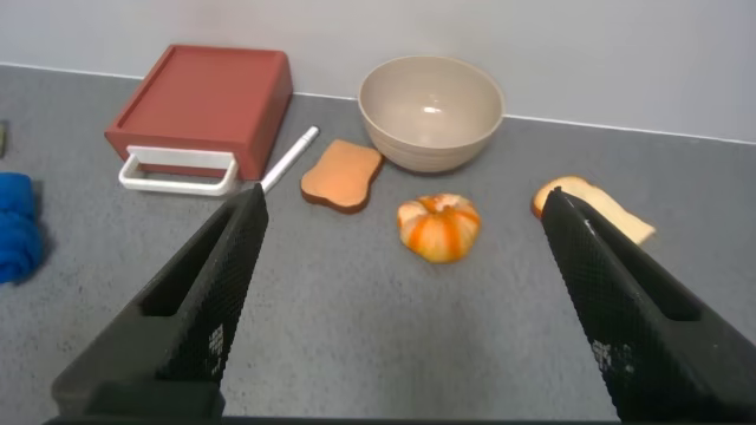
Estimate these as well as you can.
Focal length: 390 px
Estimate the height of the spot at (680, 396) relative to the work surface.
Measured up from the work surface, the spot at (680, 396) is at 0.350 m.
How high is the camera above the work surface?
The lens's height over the work surface is 0.423 m.
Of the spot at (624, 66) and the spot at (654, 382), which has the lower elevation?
Of the spot at (624, 66) and the spot at (654, 382), the spot at (624, 66) is lower.
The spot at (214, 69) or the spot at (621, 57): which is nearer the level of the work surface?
The one that's lower is the spot at (214, 69).
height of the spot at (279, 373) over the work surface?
Measured up from the work surface, the spot at (279, 373) is at 0.000 m.
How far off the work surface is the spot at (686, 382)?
Relative to the work surface, the height of the spot at (686, 382) is 0.352 m.
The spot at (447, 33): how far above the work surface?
The spot at (447, 33) is 0.126 m above the work surface.
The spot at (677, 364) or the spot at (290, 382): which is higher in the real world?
The one that's higher is the spot at (677, 364).
